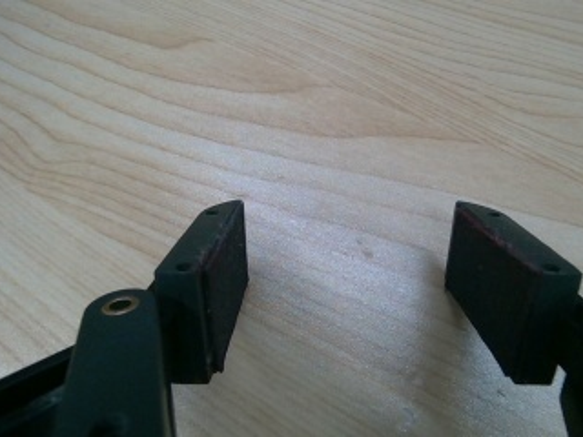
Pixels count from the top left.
shallower of the spot at [101, 164] and the spot at [86, 408]:
spot at [86, 408]
shallower of the spot at [503, 355] and the spot at [450, 128]:
spot at [503, 355]
shallower of the spot at [319, 121] and the spot at [279, 255]:
spot at [279, 255]
the spot at [206, 128] camera range (cm):
14
